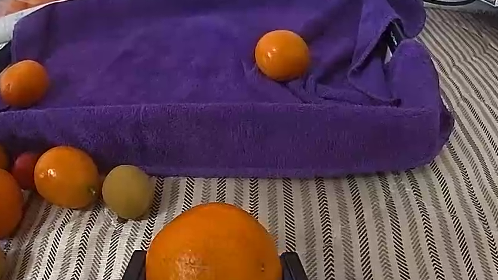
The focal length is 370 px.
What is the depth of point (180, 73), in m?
0.251
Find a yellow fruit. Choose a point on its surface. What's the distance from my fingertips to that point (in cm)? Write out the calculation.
Where the fingertips would meet: pixel (217, 266), depth ≈ 12.9 cm
Yellow fruit: pixel (126, 188), depth ≈ 16.4 cm
Ahead = object depth - fingertip depth = 16.4 - 12.9 = 3.5 cm
Right of the fingertips ≈ -4.1 cm
Down from the fingertips ≈ -2.6 cm
Total distance = sqrt(ahead^2 + right^2 + down^2) = sqrt(3.5^2 + (-4.1)^2 + (-2.6)^2) = 6.0 cm
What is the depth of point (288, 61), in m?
0.209
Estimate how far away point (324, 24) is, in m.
0.256
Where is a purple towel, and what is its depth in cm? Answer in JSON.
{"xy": [159, 85], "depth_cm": 24.4}
